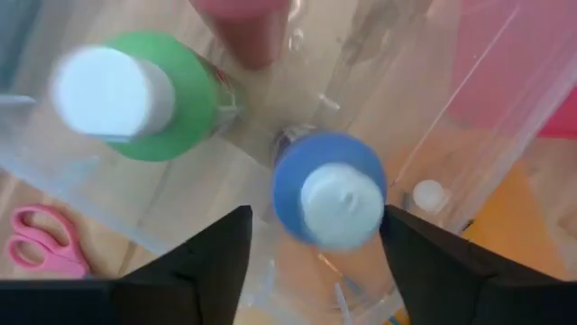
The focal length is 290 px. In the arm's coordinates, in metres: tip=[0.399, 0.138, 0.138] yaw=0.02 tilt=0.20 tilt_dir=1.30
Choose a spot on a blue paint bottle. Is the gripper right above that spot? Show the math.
Blue paint bottle: pixel (329, 199)
Where the gripper would land: (317, 216)
Error right in the image ≈ 0.001 m
Error up in the image ≈ 0.010 m
Image right, in the arm's axes = (cos(yaw), sin(yaw)) = (cos(0.02), sin(0.02)) = (1.000, 0.020)
Image up, in the arm's axes = (-sin(yaw), cos(yaw)) = (-0.020, 1.000)
Move = error right × image right + error up × image up = 0.001 × (1.000, 0.020) + 0.010 × (-0.020, 1.000) = (0.001, 0.010) m
New position = tip + move = (0.399, 0.138) + (0.001, 0.010) = (0.400, 0.148) m
Distance to move = √(0.001² + 0.010²) = 0.010 m
Lined up (within 0.02 m)? 0.010 < 0.02, so yes
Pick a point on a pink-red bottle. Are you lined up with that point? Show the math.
Pink-red bottle: pixel (243, 26)
Where the gripper would land: (317, 216)
Error right in the image ≈ -0.028 m
Error up in the image ≈ 0.073 m
Image right, in the arm's axes = (cos(yaw), sin(yaw)) = (cos(0.02), sin(0.02)) = (1.000, 0.020)
Image up, in the arm's axes = (-sin(yaw), cos(yaw)) = (-0.020, 1.000)
Move = error right × image right + error up × image up = -0.028 × (1.000, 0.020) + 0.073 × (-0.020, 1.000) = (-0.029, 0.072) m
New position = tip + move = (0.399, 0.138) + (-0.029, 0.072) = (0.370, 0.210) m
Distance to move = √((-0.029)² + 0.072²) = 0.078 m
Lined up (within 0.02 m)? 0.078 ≥ 0.02, so no
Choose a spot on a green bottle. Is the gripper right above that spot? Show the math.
Green bottle: pixel (136, 95)
Where the gripper would land: (317, 216)
Error right in the image ≈ -0.054 m
Error up in the image ≈ 0.043 m
Image right, in the arm's axes = (cos(yaw), sin(yaw)) = (cos(0.02), sin(0.02)) = (1.000, 0.020)
Image up, in the arm's axes = (-sin(yaw), cos(yaw)) = (-0.020, 1.000)
Move = error right × image right + error up × image up = -0.054 × (1.000, 0.020) + 0.043 × (-0.020, 1.000) = (-0.055, 0.042) m
New position = tip + move = (0.399, 0.138) + (-0.055, 0.042) = (0.344, 0.180) m
Distance to move = √((-0.055)² + 0.042²) = 0.069 m
Lined up (within 0.02 m)? 0.069 ≥ 0.02, so no
